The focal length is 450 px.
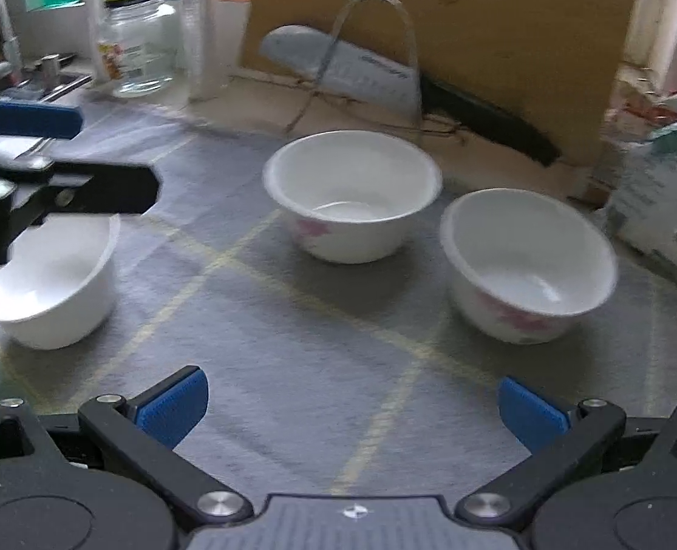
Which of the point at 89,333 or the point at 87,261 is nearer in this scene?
the point at 89,333

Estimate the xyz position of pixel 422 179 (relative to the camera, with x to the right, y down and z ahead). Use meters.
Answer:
(0.057, -0.064, 0.299)

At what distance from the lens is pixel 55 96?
0.533 metres

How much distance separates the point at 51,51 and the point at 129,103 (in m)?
0.464

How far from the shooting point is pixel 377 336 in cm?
26.3

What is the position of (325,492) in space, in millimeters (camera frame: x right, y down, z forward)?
(-7, 103, 197)

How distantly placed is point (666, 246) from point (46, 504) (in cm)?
39.3

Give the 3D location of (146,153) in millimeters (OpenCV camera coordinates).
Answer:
(-189, -117, 404)

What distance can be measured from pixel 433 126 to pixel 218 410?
0.916 ft

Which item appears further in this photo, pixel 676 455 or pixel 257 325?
pixel 257 325

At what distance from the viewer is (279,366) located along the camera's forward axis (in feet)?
0.809

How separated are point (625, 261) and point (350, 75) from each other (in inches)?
11.22

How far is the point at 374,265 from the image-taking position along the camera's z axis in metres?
0.303

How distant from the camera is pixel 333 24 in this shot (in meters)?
0.368

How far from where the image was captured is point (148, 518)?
0.052m

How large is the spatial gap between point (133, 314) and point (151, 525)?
0.793 feet

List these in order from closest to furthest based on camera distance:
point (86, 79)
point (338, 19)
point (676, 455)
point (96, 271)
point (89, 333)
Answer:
point (676, 455) → point (96, 271) → point (89, 333) → point (338, 19) → point (86, 79)

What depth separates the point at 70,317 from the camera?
0.718 ft

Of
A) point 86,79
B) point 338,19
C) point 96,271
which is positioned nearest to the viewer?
point 96,271

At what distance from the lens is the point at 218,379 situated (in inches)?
9.40

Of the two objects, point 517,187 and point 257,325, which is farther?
point 517,187

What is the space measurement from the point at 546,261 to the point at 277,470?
21.5 centimetres

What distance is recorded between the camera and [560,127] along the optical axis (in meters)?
0.318
